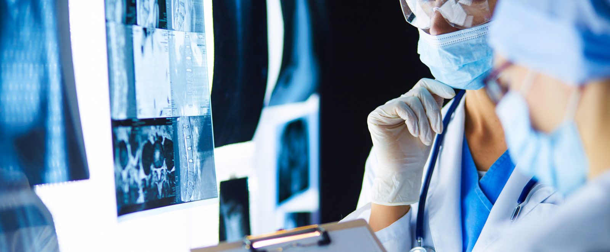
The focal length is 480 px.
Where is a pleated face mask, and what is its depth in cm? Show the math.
Position in the image: (544, 147)
Edge pixels: (501, 100), (582, 183)
Size in the image = √((582 - 501)² + (183 - 100)²) = 116 px
Real size ≈ 13.5 cm
Distance = focal length · real size / size in the image = 480 · 13.5 / 116 = 55.9 cm
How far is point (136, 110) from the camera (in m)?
0.783
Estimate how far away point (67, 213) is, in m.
0.723
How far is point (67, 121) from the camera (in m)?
0.710
